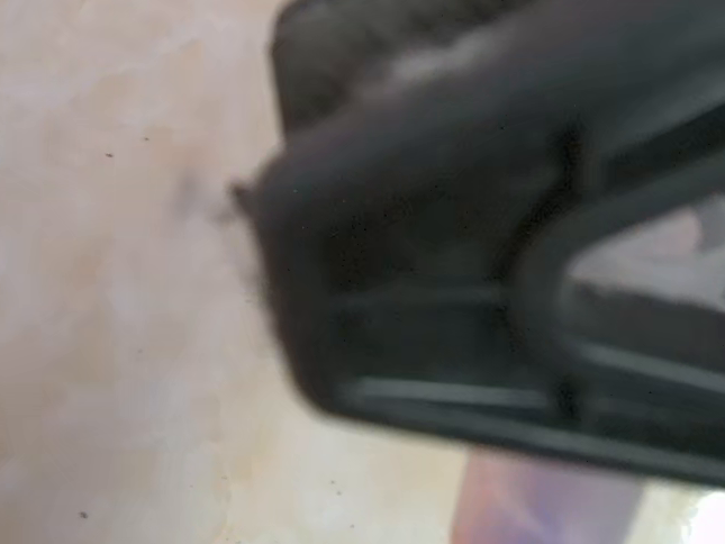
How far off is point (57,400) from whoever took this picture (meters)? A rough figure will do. Around 0.34 meters.
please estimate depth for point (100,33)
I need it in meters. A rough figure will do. Around 0.40 meters.
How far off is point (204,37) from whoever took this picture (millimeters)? Around 393 millimeters.
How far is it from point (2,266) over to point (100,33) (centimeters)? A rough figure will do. Around 12 centimeters.
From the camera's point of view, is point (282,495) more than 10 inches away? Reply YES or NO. YES.
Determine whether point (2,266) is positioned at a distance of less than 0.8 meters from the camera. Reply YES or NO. YES.
